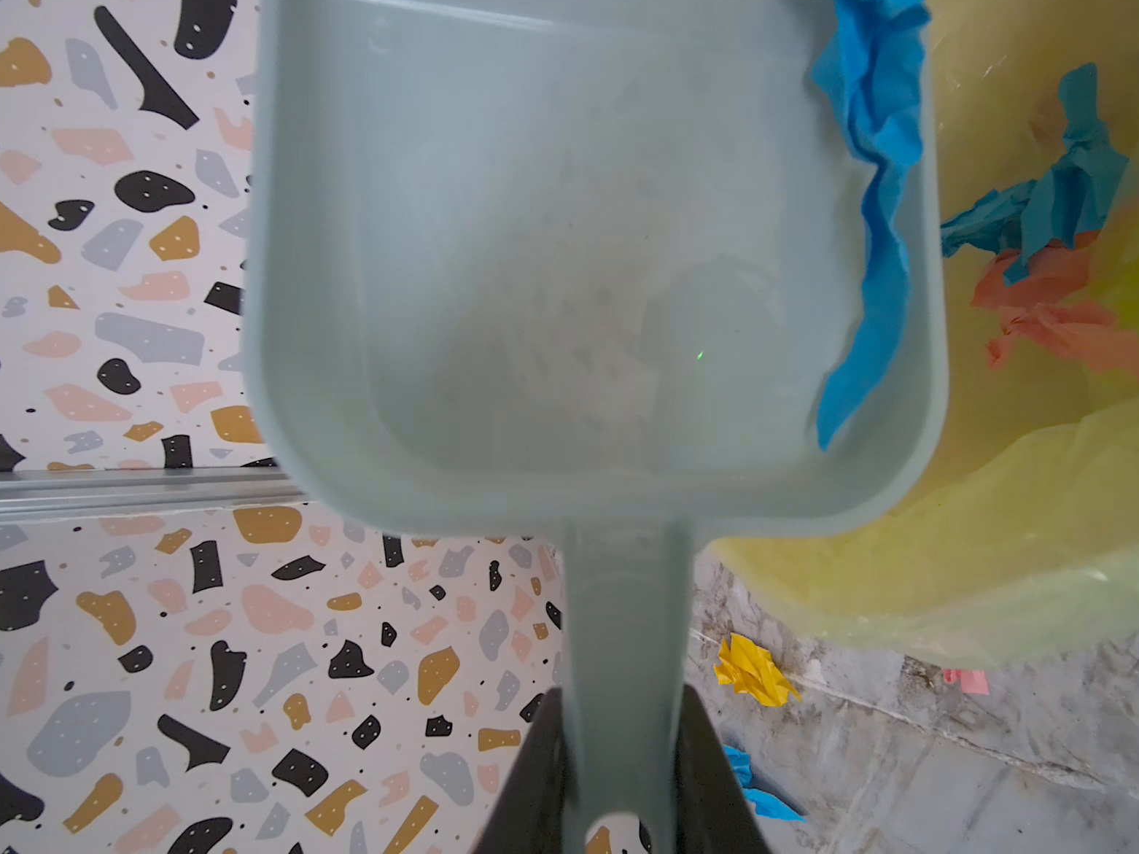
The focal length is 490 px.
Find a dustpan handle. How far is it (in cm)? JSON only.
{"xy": [626, 676], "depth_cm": 8.1}
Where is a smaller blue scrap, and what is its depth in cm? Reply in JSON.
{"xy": [1054, 208], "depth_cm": 21.9}
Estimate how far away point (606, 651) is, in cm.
8.0
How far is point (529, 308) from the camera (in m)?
0.10
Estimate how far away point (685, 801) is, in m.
0.07
